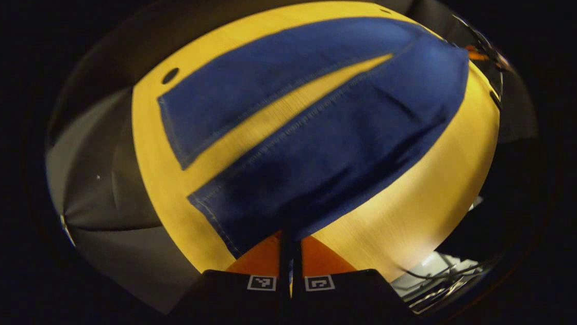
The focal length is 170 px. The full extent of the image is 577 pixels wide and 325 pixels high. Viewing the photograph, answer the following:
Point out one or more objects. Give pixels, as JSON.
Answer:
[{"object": "round yellow table", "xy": [426, 213]}]

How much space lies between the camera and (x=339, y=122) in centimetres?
16.5

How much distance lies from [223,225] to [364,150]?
17.5 centimetres

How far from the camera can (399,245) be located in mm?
151

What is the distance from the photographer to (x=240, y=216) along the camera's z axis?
155 millimetres

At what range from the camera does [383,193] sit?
0.168m

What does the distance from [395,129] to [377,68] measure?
0.348 ft

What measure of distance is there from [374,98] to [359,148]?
0.080m

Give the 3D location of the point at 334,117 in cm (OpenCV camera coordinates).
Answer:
(5.0, -5.5, 16.6)

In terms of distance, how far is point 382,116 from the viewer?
0.529ft

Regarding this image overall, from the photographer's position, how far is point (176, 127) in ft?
0.601

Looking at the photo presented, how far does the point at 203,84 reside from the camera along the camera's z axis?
188 mm

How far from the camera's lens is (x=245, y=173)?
0.162 metres

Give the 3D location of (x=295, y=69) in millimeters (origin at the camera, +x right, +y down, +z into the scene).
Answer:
(8, -134, 177)
